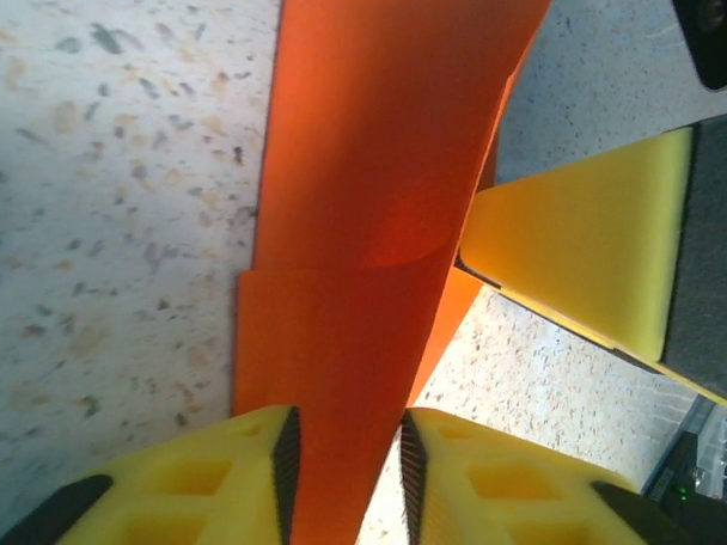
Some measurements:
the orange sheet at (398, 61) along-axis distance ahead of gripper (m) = 0.05
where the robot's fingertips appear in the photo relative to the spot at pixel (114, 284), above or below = below
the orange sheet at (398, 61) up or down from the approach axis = up
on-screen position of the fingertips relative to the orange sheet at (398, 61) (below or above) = below
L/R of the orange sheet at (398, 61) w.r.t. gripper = right
